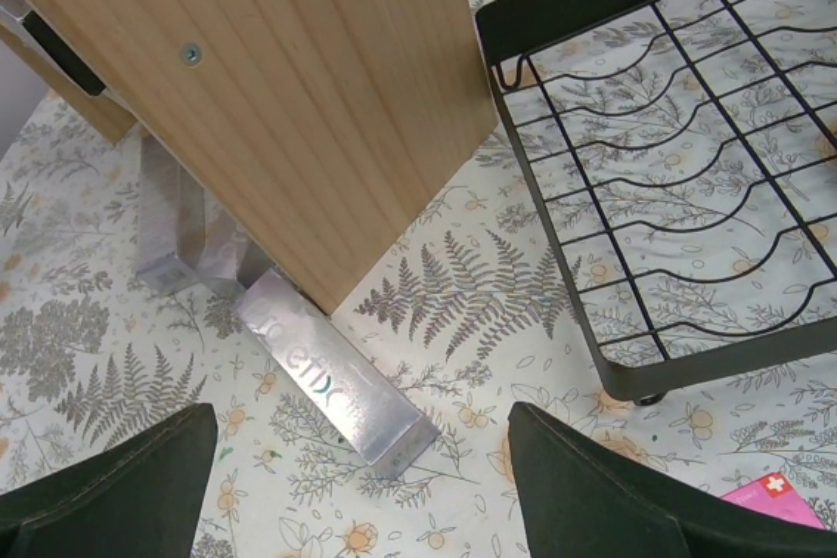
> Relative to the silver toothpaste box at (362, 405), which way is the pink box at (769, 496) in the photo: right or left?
Right.
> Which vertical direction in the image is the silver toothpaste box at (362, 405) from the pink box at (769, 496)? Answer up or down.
Up.
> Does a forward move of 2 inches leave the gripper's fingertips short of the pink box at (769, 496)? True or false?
False.
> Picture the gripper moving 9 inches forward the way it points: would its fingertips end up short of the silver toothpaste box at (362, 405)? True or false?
False.
